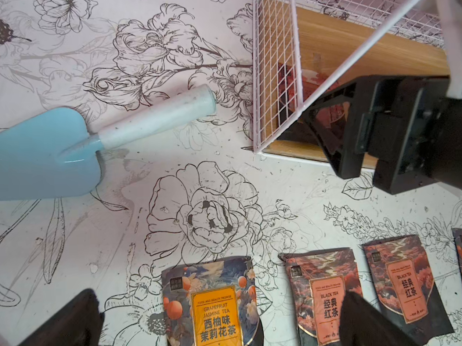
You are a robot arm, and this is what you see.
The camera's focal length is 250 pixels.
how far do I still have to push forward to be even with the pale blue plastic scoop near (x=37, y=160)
11.2 centimeters

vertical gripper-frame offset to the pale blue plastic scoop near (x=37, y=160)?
up by 0.3 centimeters

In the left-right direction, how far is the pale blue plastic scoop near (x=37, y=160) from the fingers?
left by 14.3 centimeters

